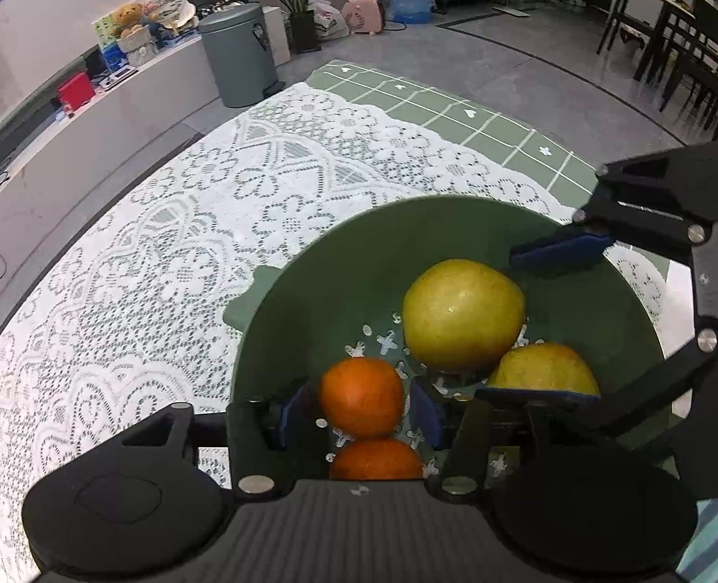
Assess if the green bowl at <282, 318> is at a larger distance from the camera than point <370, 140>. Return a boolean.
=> False
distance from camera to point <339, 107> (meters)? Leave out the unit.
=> 0.366
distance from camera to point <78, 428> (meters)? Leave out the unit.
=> 0.194
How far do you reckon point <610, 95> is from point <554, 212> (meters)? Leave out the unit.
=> 1.805
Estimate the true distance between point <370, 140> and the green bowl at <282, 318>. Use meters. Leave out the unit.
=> 0.245
